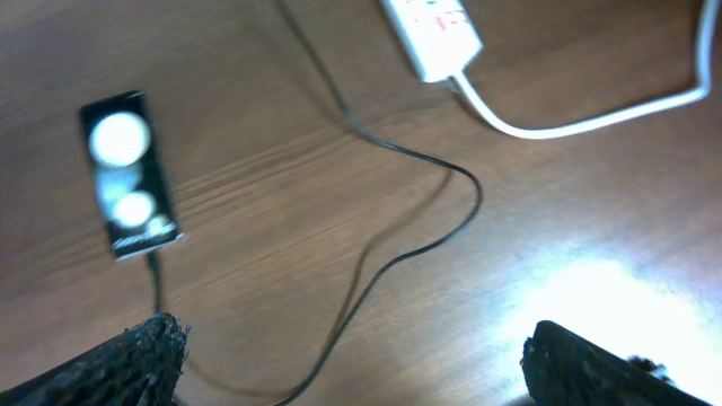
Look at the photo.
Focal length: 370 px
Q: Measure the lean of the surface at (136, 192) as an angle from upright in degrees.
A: 89°
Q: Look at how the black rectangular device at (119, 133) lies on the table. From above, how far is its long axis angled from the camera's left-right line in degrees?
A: 71°
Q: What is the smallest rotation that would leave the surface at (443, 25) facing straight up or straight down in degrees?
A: 2°
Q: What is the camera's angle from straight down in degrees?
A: 7°
